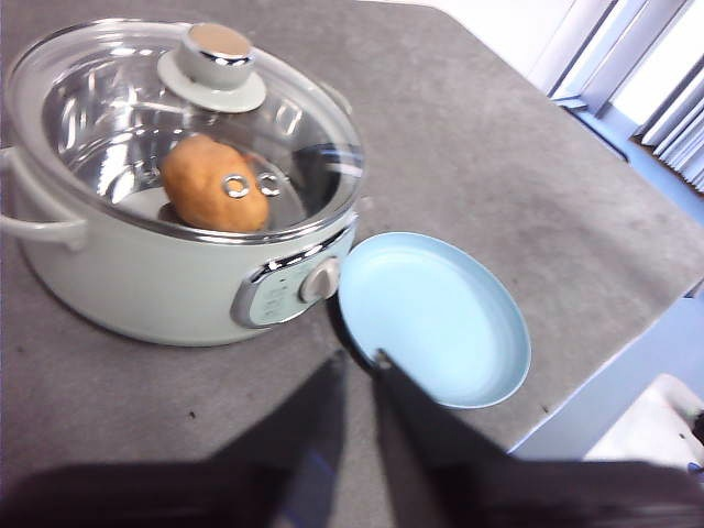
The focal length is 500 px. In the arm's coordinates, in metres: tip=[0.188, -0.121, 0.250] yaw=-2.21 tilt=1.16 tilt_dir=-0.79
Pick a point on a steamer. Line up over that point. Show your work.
Steamer: at (144, 286)
Spot straight below the gripper: below the image
Error right in the image ≈ -0.088 m
Error up in the image ≈ 0.135 m
Image right, in the arm's axes = (cos(yaw), sin(yaw)) = (cos(-2.21), sin(-2.21)) = (-0.597, -0.803)
Image up, in the arm's axes = (-sin(yaw), cos(yaw)) = (0.803, -0.597)
Move = error right × image right + error up × image up = -0.088 × (-0.597, -0.803) + 0.135 × (0.803, -0.597) = (0.161, -0.010) m
Target = tip + move = (0.188, -0.121) + (0.161, -0.010) = (0.349, -0.131) m
Distance to move = √(0.161² + (-0.010)²) = 0.161 m
Already lined up (within 0.02 m)? 0.161 ≥ 0.02, so no
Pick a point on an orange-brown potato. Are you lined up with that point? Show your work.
Orange-brown potato: at (215, 182)
Spot straight below the gripper: below the image
Error right in the image ≈ -0.066 m
Error up in the image ≈ 0.223 m
Image right, in the arm's axes = (cos(yaw), sin(yaw)) = (cos(-2.21), sin(-2.21)) = (-0.597, -0.803)
Image up, in the arm's axes = (-sin(yaw), cos(yaw)) = (0.803, -0.597)
Move = error right × image right + error up × image up = -0.066 × (-0.597, -0.803) + 0.223 × (0.803, -0.597) = (0.218, -0.080) m
Target = tip + move = (0.188, -0.121) + (0.218, -0.080) = (0.406, -0.201) m
Distance to move = √(0.218² + (-0.080)²) = 0.232 m
Lined up (within 0.02 m)? 0.232 ≥ 0.02, so no
